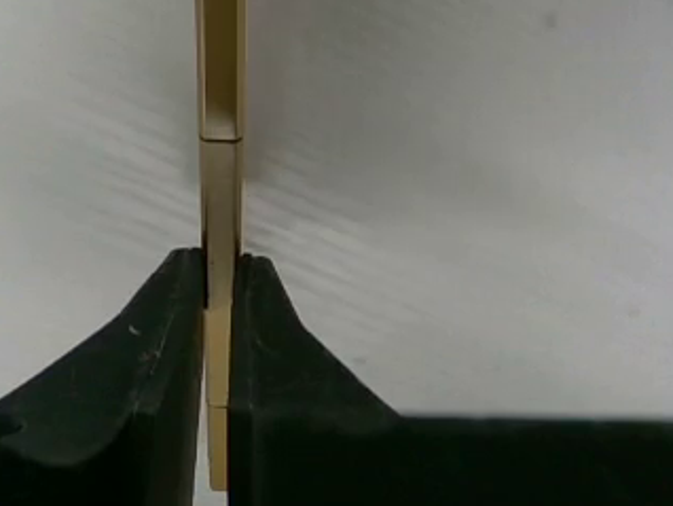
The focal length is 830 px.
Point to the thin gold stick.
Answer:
(219,15)

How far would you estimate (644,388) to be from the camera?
7.95 inches

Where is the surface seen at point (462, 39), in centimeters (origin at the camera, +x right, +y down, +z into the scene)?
(2.0, -3.3, 12.9)

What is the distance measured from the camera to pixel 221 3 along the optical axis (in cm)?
11.8

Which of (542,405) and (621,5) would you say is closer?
(621,5)

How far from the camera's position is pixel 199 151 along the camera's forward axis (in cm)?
13.7

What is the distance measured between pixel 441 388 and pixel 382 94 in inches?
3.28

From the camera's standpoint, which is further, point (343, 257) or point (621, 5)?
point (343, 257)

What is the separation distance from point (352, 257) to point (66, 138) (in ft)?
0.193

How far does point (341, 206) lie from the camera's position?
152mm

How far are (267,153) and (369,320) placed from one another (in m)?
0.050

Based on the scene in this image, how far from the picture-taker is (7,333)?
0.552ft

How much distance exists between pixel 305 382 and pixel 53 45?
69mm

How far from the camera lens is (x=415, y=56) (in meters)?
0.131

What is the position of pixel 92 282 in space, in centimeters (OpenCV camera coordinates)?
(-4.8, 0.6, 16.0)

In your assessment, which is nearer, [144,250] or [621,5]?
[621,5]

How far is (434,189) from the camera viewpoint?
0.151 metres

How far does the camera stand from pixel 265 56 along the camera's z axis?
0.128m
